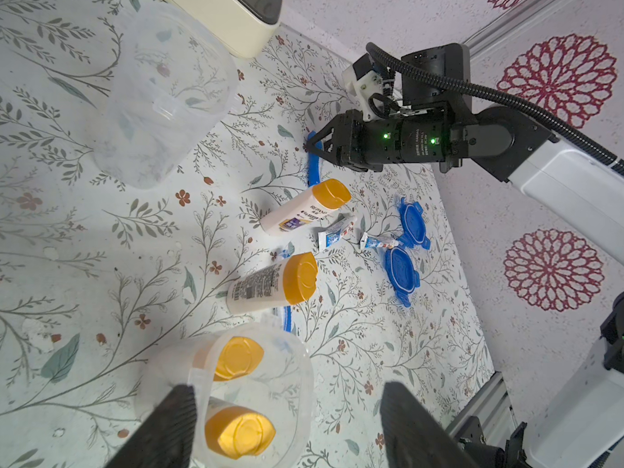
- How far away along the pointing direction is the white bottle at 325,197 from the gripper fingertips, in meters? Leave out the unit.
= 0.231
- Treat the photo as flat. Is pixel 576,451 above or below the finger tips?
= Below.
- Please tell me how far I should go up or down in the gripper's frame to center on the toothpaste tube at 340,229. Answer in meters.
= down 0.122
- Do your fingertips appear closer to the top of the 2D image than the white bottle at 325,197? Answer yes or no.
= No.
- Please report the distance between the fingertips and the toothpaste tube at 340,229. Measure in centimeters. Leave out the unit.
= 36.9
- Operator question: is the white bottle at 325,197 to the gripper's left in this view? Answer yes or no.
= No.
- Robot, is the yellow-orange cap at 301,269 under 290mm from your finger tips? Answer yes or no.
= Yes.
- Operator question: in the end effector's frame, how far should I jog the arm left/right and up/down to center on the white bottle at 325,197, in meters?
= right 0.029 / down 0.029
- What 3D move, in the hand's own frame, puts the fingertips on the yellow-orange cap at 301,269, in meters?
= right 0.003 / down 0.056 / forward 0.148
